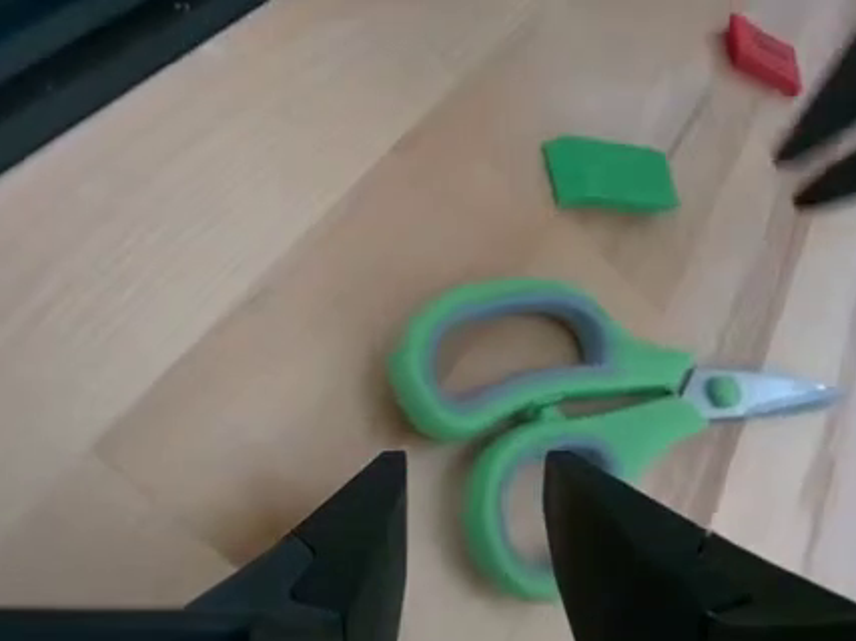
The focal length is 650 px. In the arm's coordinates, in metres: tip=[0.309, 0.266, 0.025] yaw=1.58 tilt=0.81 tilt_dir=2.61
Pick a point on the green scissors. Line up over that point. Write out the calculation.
Green scissors: at (630, 367)
Where the gripper would land: (383, 495)
Gap right in the image ≈ 0.071 m
Gap up in the image ≈ 0.037 m
Image right, in the arm's axes = (cos(yaw), sin(yaw)) = (cos(1.58), sin(1.58)) = (-0.009, 1.000)
Image up, in the arm's axes = (-sin(yaw), cos(yaw)) = (-1.000, -0.009)
Move = gap right × image right + gap up × image up = 0.071 × (-0.009, 1.000) + 0.037 × (-1.000, -0.009) = (-0.038, 0.071) m
New position = tip + move = (0.309, 0.266) + (-0.038, 0.071) = (0.271, 0.337) m
Length of the move = √((-0.038)² + 0.071²) = 0.081 m
Lined up already (within 0.02 m)? 0.081 ≥ 0.02, so no
